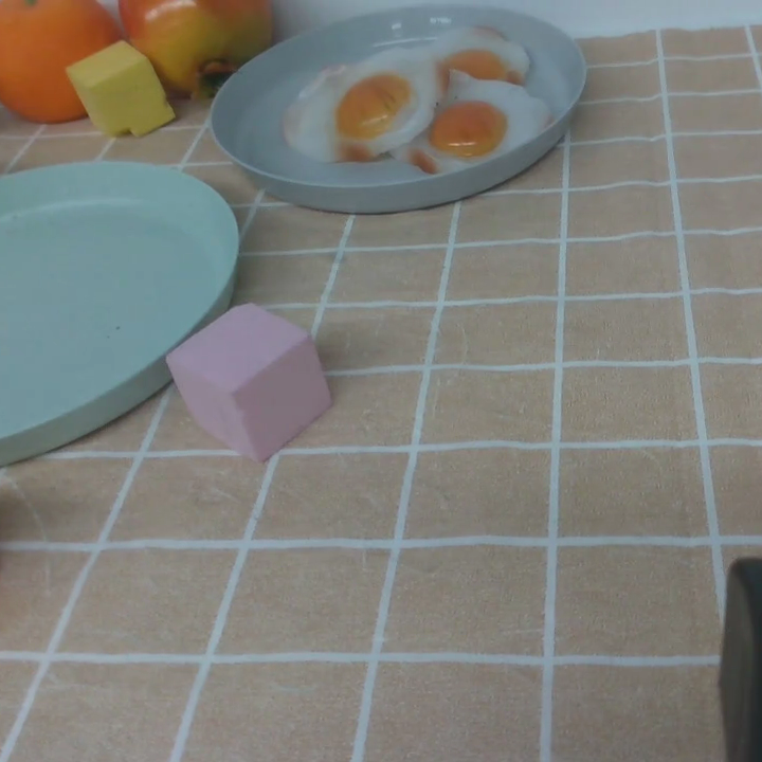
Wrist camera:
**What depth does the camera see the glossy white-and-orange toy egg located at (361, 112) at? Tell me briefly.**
Looks like 46.8 centimetres.

